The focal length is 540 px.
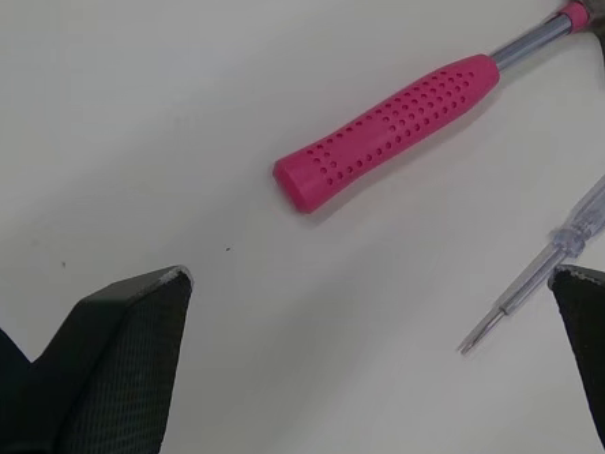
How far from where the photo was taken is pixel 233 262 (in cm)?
20.8

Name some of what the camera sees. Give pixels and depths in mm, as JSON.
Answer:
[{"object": "hammer", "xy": [387, 132], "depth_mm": 210}]

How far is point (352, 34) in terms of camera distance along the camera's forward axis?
0.744 feet

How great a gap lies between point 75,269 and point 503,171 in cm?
17.7

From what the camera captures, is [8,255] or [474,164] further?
[474,164]

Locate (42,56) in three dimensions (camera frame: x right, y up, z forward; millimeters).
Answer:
(-100, 66, 211)

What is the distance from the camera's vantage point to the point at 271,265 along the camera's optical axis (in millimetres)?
209

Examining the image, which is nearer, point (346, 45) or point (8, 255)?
point (8, 255)

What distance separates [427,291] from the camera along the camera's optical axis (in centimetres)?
21.4

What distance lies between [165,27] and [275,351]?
13.6cm

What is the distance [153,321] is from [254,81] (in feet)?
0.506

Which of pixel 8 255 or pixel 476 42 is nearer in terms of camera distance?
pixel 8 255

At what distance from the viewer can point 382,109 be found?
0.212 metres

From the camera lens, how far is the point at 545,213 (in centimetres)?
22.5

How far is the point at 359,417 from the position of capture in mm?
203

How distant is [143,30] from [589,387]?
20.2cm

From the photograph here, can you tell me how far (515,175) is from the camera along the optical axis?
0.741ft

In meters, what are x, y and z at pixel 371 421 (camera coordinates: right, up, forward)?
(0.027, -0.075, 0.203)
